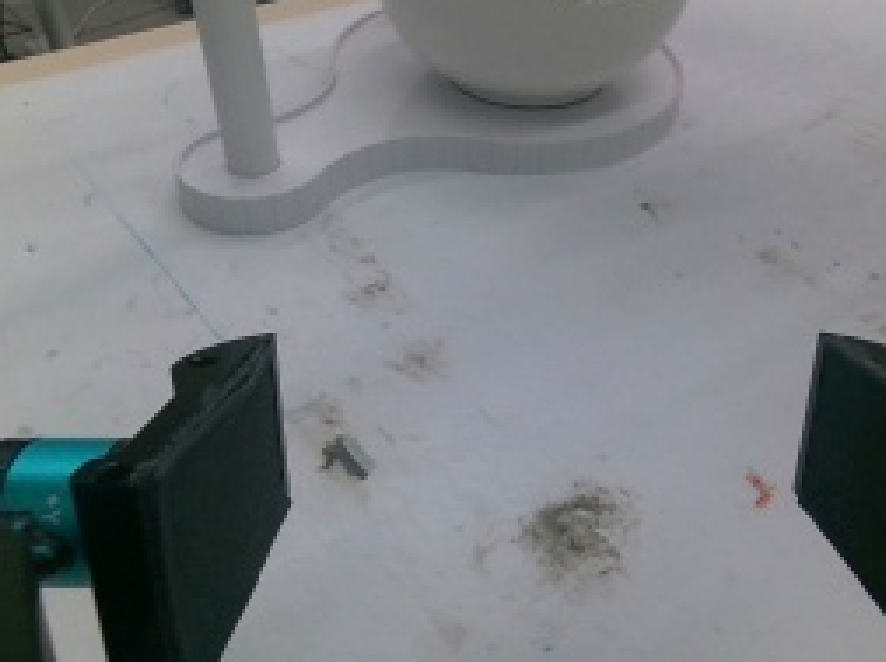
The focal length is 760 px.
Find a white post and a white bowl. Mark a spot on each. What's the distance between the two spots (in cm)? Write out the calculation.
White post: pixel (246, 96), depth: about 27.2 cm
White bowl: pixel (530, 43), depth: about 29.2 cm
Gap in the image plane: about 10.7 cm
Depth gap = 29.2 - 27.2 = 2.0 cm
Total distance = sqrt(gap in the image plane^2 + depth gap^2) = sqrt(10.7^2 + 2.0^2) = 10.9 cm
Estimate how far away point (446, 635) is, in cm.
18.2
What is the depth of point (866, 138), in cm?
35.9
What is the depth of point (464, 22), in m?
0.291
